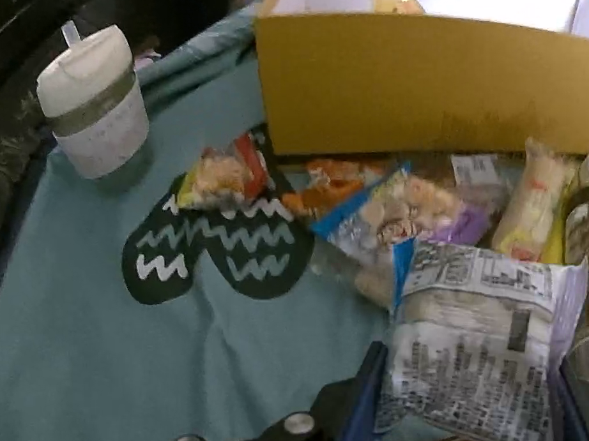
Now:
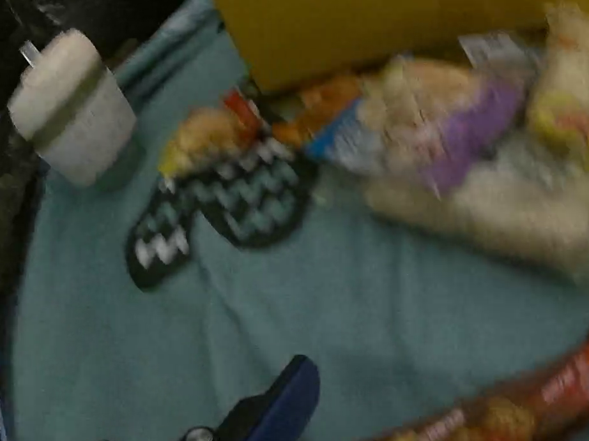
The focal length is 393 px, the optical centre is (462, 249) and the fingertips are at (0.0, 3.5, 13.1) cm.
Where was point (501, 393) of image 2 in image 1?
out of view
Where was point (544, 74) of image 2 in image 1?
[512, 209]
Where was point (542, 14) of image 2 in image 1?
[523, 148]
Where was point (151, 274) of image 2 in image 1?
[146, 286]
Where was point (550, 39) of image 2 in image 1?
[525, 176]
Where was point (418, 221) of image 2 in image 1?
[392, 308]
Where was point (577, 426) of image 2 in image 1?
out of view
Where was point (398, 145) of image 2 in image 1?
[389, 246]
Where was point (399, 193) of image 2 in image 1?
[382, 283]
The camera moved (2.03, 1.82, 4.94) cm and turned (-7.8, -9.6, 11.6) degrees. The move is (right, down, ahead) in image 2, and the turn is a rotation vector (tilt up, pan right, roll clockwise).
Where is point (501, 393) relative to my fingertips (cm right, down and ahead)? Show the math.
In image 1: out of view, so can't triangulate
Depth ~ 12.7 cm
Right of the camera ~ 1.3 cm
Down from the camera ~ 4.9 cm
Offset = (right, down, depth) - fingertips = (1.3, 4.9, 12.7) - (0.0, 3.5, 13.1) = (1.3, 1.4, -0.4) cm
Would closing now pinch that exact spot? maybe
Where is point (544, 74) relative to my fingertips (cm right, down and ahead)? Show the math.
In image 1: (512, 209)
Lens distortion: too large to triangulate
Depth ~ 16.5 cm
Right of the camera ~ 3.8 cm
Down from the camera ~ -8.0 cm
Offset = (right, down, depth) - fingertips = (3.8, -8.0, 16.5) - (0.0, 3.5, 13.1) = (3.8, -11.5, 3.4) cm
Would closing now pinch that exact spot? no
